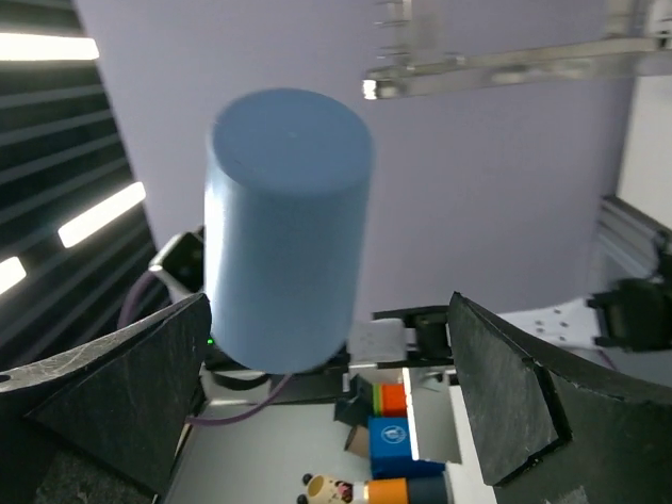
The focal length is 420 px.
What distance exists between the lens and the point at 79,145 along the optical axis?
268.9cm

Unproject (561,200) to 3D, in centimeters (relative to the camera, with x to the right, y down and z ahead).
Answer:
(41.5, -9.4, 75.8)

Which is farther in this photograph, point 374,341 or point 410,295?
point 410,295

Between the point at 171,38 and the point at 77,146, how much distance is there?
2448 mm

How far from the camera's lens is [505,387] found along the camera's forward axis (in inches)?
3.71

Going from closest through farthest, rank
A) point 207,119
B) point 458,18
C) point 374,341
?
point 374,341, point 458,18, point 207,119

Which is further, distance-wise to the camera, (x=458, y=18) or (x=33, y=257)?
(x=33, y=257)

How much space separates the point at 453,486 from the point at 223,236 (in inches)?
103.10

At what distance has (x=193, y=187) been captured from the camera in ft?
2.632

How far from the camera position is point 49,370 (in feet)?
0.266

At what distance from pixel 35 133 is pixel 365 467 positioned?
2815 millimetres

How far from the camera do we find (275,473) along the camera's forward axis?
286.4 cm

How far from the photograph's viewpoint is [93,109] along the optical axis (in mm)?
2826

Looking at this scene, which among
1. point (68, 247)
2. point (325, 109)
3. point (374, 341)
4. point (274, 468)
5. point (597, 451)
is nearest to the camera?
point (597, 451)

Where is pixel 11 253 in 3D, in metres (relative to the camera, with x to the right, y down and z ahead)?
(-1.649, 0.005, 2.129)

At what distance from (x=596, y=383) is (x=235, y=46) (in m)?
0.739

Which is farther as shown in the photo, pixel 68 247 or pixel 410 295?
pixel 68 247

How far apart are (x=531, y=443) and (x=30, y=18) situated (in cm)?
306.9

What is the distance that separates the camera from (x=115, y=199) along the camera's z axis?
115.50 inches

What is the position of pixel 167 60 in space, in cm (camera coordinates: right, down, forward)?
(-28.2, -32.2, 70.0)

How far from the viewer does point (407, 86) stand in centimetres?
41.1

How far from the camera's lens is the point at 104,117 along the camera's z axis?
9.721ft

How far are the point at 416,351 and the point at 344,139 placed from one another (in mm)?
530
